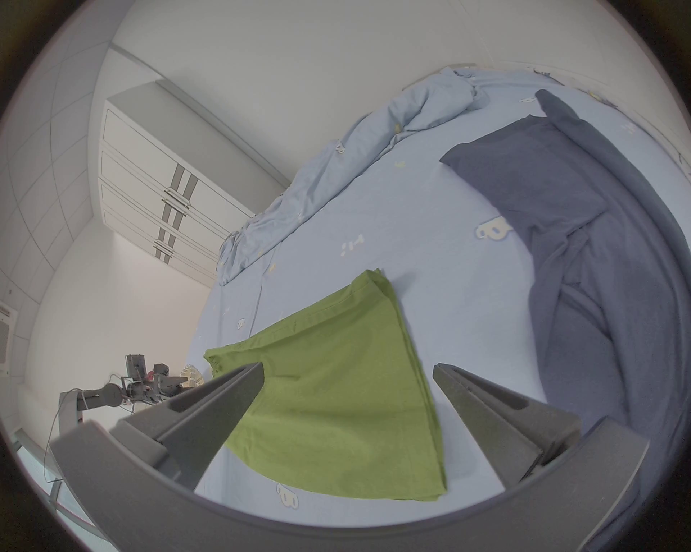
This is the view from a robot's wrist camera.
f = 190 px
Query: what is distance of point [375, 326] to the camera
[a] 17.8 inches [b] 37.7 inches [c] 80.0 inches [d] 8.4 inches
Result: d
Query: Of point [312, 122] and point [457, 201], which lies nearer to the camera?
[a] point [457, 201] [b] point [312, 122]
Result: a
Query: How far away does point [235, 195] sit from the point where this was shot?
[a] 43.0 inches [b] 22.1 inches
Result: a
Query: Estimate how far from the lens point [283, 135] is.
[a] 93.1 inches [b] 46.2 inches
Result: b
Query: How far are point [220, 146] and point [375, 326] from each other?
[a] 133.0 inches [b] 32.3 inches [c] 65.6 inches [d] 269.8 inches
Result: c
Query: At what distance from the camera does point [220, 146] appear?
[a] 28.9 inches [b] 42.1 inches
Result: b
